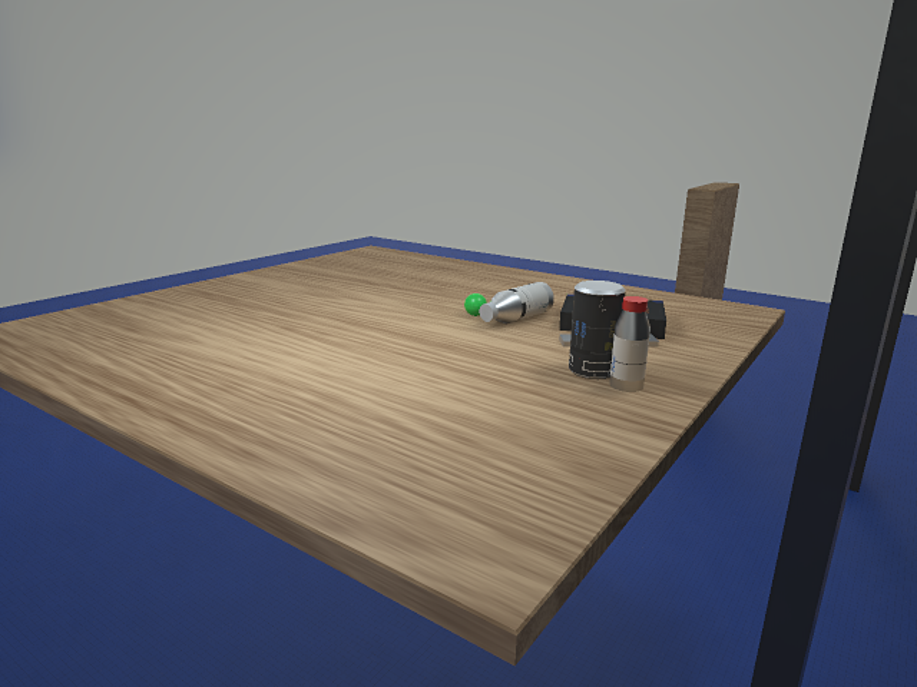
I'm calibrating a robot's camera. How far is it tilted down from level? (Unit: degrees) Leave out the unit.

19

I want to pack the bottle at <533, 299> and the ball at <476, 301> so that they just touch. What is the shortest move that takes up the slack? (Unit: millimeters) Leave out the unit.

18

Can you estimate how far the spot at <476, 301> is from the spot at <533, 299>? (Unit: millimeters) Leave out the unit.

98

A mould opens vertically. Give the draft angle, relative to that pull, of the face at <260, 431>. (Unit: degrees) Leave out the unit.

90

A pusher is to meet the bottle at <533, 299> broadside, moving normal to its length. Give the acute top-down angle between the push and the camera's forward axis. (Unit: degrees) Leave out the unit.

46

